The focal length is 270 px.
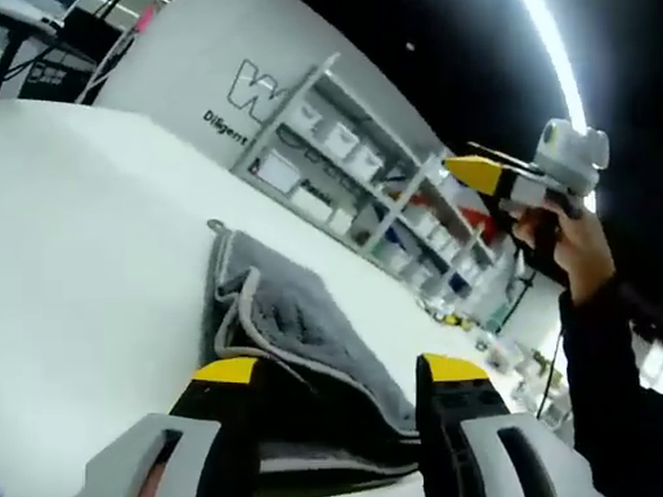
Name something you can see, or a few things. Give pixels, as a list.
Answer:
- grey towel [292, 316]
- white table [61, 264]
- table stand storage shelves [357, 180]

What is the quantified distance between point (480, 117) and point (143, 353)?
11.148 feet

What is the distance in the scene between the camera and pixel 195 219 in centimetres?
35.3

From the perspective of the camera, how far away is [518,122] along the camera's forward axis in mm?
2189

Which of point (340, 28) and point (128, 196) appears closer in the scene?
point (128, 196)

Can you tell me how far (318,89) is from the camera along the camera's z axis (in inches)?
96.61

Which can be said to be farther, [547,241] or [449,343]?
[449,343]

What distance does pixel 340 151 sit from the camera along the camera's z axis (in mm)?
2322

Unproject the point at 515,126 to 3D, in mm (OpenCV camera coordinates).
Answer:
(2002, -1302, 2261)

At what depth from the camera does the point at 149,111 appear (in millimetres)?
1903

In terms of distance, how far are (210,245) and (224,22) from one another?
9.097 feet

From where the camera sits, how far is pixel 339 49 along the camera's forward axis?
8.111 feet

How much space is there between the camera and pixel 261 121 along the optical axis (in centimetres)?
251.1

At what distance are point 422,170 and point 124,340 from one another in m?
2.893

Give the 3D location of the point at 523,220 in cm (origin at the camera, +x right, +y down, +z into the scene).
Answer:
(22.6, -3.0, 26.5)

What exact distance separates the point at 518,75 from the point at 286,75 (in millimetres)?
2284

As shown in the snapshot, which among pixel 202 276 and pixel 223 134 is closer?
pixel 202 276

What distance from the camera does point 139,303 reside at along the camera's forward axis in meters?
0.150
